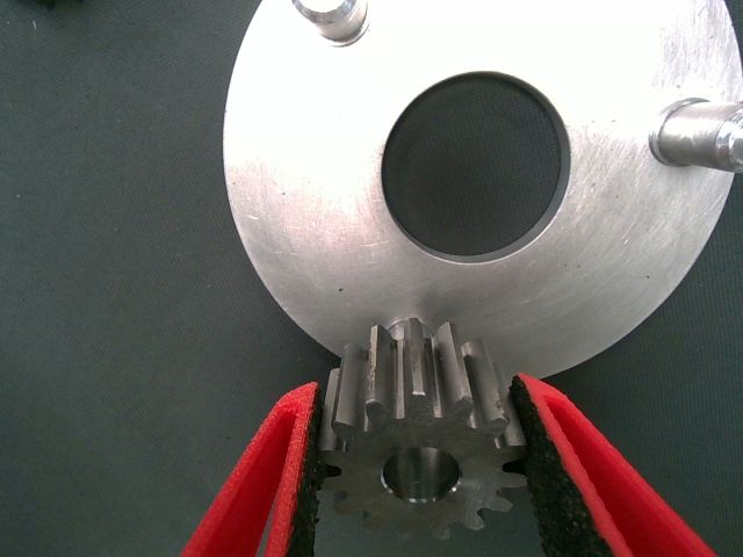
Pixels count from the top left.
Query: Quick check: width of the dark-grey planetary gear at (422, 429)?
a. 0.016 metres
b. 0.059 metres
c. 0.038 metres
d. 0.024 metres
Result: c. 0.038 metres
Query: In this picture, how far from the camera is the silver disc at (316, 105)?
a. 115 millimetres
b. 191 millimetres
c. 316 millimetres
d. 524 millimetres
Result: a. 115 millimetres
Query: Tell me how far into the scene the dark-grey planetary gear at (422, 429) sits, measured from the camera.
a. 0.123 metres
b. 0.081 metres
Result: b. 0.081 metres
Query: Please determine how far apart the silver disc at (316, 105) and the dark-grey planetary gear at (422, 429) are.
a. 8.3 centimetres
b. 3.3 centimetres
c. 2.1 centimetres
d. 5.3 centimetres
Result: a. 8.3 centimetres
